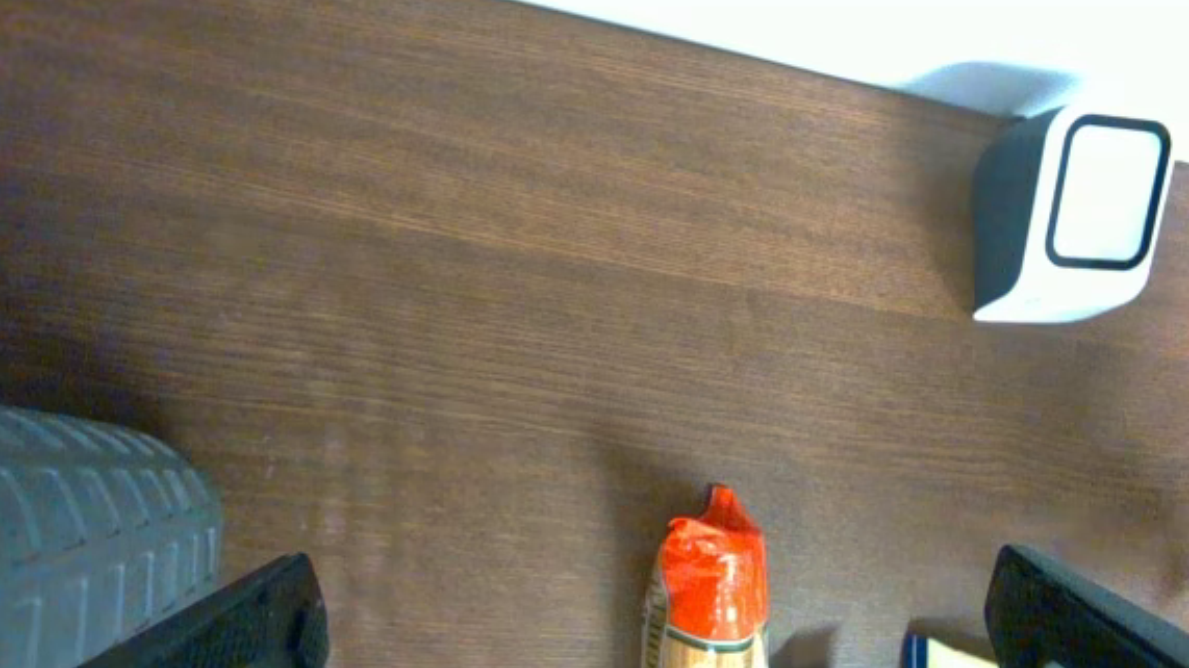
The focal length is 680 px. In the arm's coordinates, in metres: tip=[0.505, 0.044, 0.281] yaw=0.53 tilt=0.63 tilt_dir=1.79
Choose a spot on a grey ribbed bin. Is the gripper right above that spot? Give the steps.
Grey ribbed bin: pixel (105, 506)
Going straight down, the gripper lands at: (541, 478)
Error right in the image ≈ -0.155 m
Error up in the image ≈ -0.004 m
Image right, in the arm's axes = (cos(yaw), sin(yaw)) = (cos(0.53), sin(0.53)) = (0.863, 0.506)
Image up, in the arm's axes = (-sin(yaw), cos(yaw)) = (-0.506, 0.863)
Move = error right × image right + error up × image up = -0.155 × (0.863, 0.506) + (-0.004) × (-0.506, 0.863) = (-0.132, -0.082) m
Goal = tip + move = (0.505, 0.044) + (-0.132, -0.082) = (0.373, -0.038) m
Length of the move = √((-0.132)² + (-0.082)²) = 0.155 m
Lined up (within 0.02 m)? 0.155 ≥ 0.02, so no
